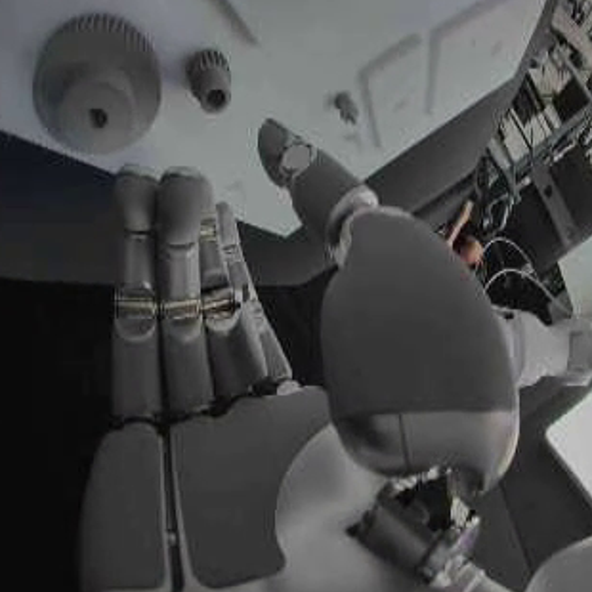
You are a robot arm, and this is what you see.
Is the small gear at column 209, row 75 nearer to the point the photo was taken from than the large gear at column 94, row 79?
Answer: Nope.
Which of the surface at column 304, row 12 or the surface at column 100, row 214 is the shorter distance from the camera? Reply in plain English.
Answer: The surface at column 304, row 12.
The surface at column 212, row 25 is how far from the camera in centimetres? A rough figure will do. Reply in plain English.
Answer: The depth is 9 cm.
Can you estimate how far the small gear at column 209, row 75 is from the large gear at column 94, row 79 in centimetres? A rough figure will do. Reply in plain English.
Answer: Close to 5 cm.
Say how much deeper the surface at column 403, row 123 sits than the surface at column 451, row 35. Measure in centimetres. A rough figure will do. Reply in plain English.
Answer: I'd say 10 cm.
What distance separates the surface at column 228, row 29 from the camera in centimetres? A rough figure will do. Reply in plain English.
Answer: The camera is 9 cm from the surface at column 228, row 29.
